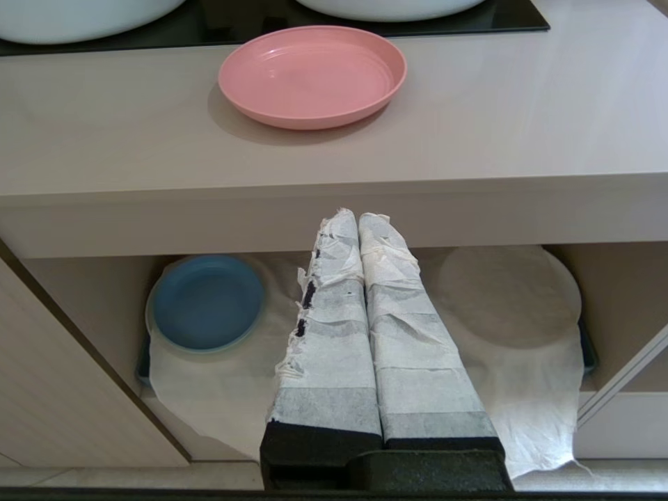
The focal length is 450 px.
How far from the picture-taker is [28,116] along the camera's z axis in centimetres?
48.9

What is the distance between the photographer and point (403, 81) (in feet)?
1.527

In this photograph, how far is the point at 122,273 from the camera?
2.414 ft

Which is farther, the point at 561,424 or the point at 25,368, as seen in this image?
the point at 561,424

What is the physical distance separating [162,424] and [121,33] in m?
0.694

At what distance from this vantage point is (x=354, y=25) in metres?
0.602

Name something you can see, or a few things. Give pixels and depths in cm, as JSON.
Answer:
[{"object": "white cloth", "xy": [221, 390], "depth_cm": 75.6}, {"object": "blue plate", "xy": [207, 303], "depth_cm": 82.2}]

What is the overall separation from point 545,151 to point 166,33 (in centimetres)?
50.2

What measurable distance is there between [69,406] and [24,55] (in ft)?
1.869

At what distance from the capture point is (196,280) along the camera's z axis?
2.773 ft

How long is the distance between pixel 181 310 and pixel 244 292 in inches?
4.63

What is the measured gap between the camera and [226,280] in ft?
2.766

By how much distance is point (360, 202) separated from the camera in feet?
1.366

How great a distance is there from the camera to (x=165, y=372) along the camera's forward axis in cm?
75.7

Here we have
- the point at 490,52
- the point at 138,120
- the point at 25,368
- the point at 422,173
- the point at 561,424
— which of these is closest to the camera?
the point at 422,173

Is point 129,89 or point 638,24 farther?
point 638,24

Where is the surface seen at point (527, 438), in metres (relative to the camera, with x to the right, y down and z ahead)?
(0.346, 0.337, 0.811)

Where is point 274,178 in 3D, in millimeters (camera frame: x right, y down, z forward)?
(-54, -65, 406)
